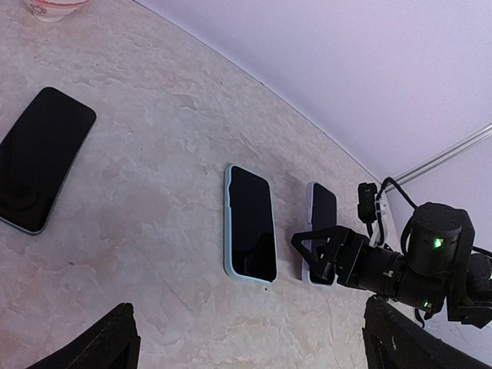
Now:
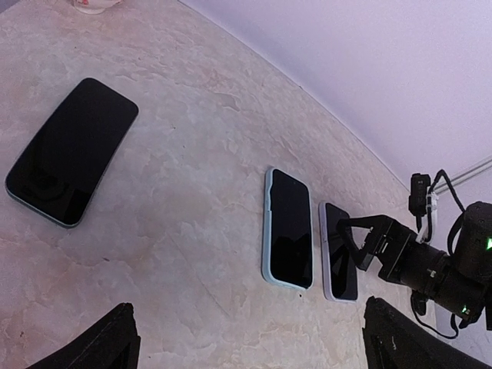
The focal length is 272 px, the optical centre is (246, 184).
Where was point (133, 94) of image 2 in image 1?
[91, 101]
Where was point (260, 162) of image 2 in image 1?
[219, 160]
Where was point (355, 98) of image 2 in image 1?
[317, 92]
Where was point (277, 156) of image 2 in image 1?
[237, 153]
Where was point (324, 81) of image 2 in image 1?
[284, 76]
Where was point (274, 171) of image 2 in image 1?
[233, 168]
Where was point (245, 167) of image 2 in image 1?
[204, 166]
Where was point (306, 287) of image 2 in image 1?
[270, 281]
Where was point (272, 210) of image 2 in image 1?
[232, 206]
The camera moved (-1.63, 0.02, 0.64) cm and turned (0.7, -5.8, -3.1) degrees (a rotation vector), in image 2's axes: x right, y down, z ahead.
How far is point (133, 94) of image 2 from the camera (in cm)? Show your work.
Same point in image 1: (91, 101)
Lens distortion: too large to triangulate
Estimated depth ≈ 26.8 cm
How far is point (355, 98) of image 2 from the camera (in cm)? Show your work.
Same point in image 1: (317, 92)
Lens distortion: too large to triangulate
Estimated depth ≈ 59.7 cm
